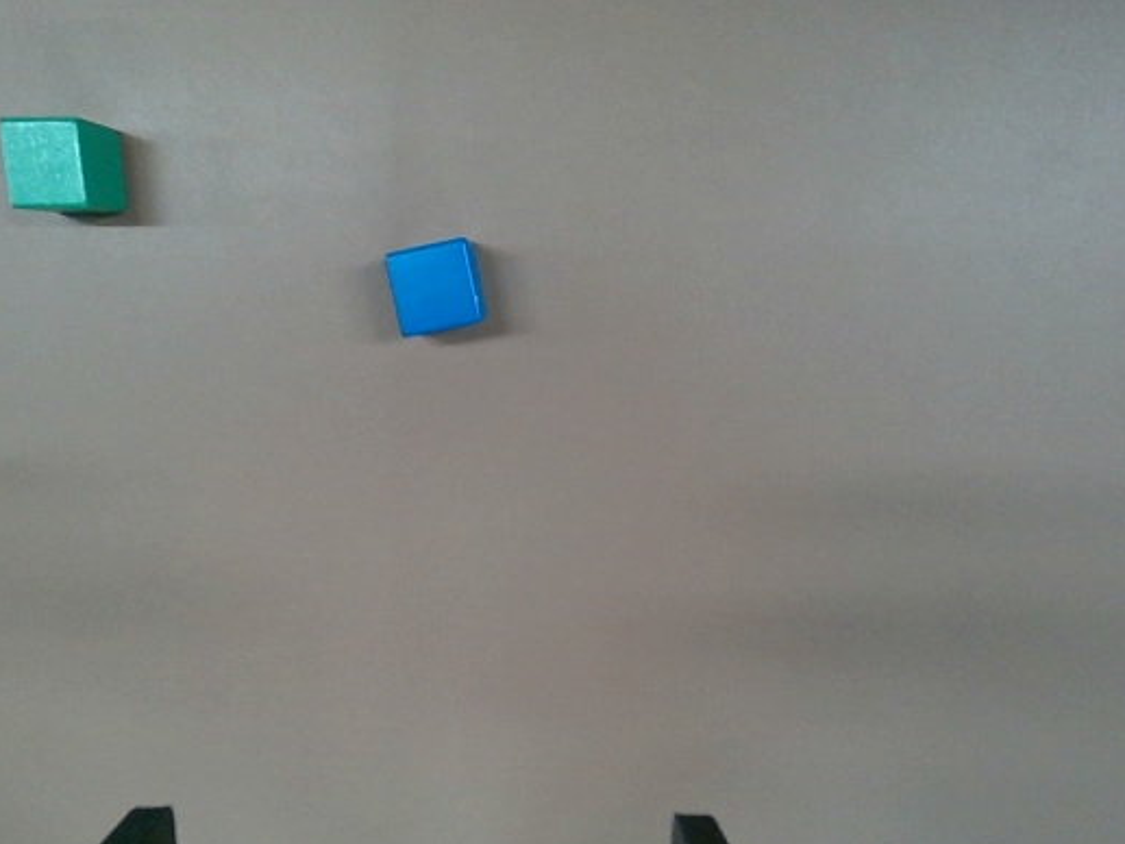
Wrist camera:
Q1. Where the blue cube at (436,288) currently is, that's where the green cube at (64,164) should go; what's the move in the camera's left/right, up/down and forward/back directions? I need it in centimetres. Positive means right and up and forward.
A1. (22, -7, 1)

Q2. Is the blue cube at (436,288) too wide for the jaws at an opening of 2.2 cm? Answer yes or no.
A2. Yes.

